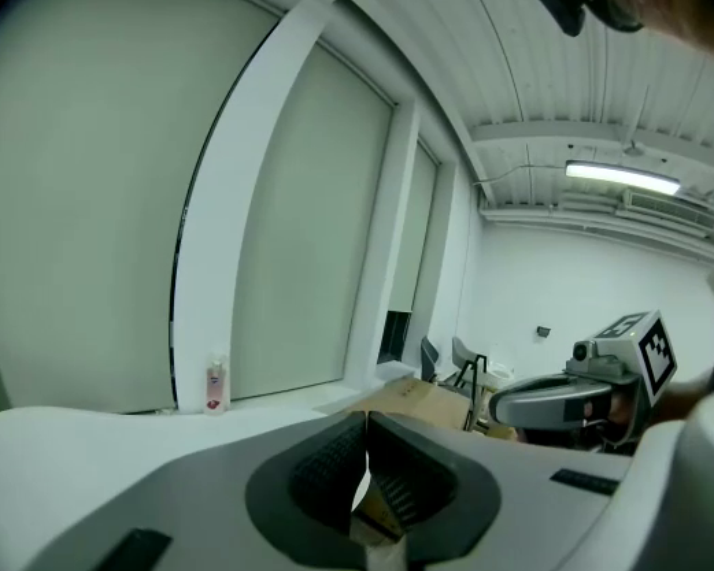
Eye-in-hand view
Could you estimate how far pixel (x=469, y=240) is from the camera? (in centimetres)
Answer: 248.3 centimetres or so.
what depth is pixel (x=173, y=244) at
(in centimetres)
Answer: The depth is 65.8 centimetres.
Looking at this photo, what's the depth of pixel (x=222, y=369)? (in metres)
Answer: 0.674 metres from the camera.
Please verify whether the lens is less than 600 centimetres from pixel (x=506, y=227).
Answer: yes
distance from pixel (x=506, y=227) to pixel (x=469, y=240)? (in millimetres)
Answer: Around 986 millimetres.
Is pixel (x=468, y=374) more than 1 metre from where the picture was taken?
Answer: yes
